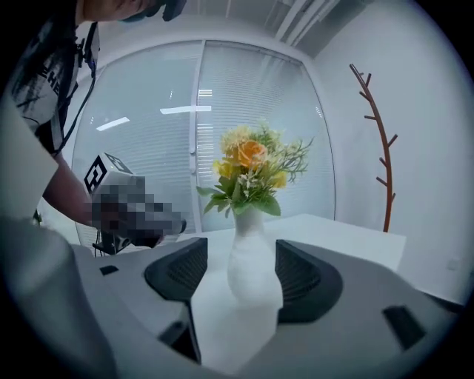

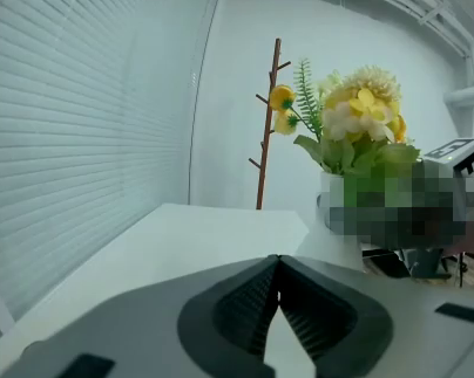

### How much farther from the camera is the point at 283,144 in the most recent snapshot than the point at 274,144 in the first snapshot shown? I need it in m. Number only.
1.37

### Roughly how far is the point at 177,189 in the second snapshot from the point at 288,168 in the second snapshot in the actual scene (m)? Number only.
0.95

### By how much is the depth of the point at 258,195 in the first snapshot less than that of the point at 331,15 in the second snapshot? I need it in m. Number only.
1.00

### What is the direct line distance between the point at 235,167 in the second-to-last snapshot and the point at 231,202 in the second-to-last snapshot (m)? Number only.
0.05

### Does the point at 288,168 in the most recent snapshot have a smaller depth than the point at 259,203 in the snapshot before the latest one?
No.

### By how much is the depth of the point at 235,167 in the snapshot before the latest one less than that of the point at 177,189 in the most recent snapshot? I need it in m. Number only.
1.10

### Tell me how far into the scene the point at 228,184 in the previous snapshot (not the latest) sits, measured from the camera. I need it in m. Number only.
0.16

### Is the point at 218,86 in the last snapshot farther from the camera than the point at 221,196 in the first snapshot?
Yes.

